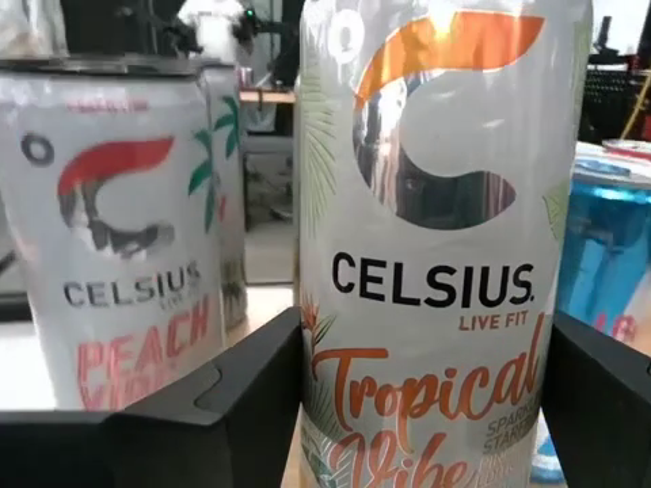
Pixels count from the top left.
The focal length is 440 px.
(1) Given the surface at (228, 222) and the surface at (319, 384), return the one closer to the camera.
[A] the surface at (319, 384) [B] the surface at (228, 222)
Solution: [A] the surface at (319, 384)
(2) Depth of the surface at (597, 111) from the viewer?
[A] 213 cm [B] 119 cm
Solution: [A] 213 cm
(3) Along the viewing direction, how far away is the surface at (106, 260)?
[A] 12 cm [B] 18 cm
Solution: [A] 12 cm
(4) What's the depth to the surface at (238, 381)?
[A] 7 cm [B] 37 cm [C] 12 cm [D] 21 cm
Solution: [A] 7 cm
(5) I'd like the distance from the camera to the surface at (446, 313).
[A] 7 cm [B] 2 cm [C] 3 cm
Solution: [A] 7 cm
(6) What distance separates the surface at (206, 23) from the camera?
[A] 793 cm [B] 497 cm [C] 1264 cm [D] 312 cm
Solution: [D] 312 cm
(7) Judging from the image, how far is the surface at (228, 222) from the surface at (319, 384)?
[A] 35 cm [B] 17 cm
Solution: [B] 17 cm
